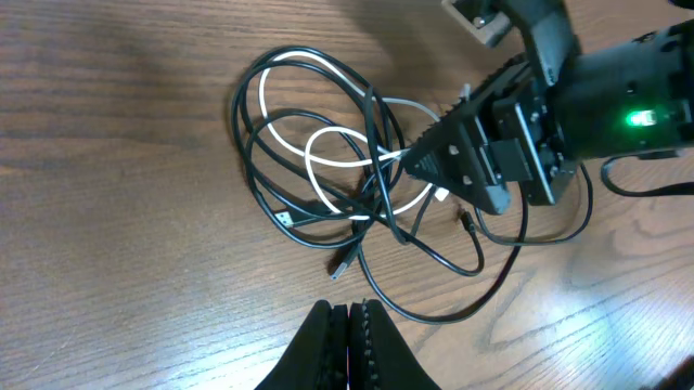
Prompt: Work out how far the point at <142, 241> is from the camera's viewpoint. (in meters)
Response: The point at <142, 241> sits 0.230 m from the camera.

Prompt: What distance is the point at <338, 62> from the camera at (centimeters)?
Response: The point at <338, 62> lies at roughly 31.7 cm from the camera.

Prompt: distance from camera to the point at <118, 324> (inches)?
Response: The distance between the lens and the point at <118, 324> is 8.5 in.

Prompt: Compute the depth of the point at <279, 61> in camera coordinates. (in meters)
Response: The depth of the point at <279, 61> is 0.292 m.

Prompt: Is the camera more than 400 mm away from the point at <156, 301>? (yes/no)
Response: No

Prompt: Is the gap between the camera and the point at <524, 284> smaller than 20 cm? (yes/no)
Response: No

